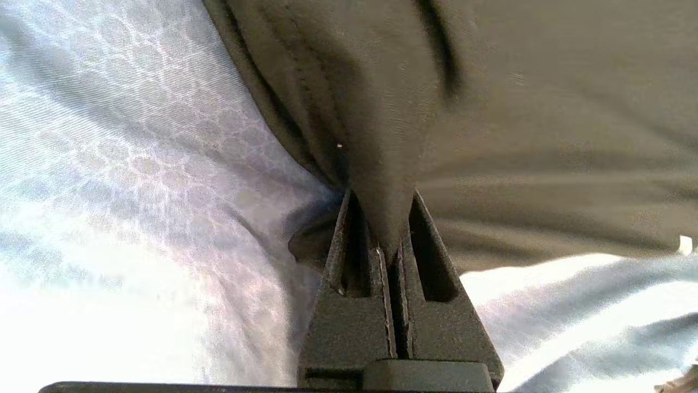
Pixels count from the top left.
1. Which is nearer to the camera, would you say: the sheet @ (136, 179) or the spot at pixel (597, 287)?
sheet @ (136, 179)
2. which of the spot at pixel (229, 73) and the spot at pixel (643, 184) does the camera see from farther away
spot at pixel (643, 184)
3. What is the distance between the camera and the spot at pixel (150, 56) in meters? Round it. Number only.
0.10
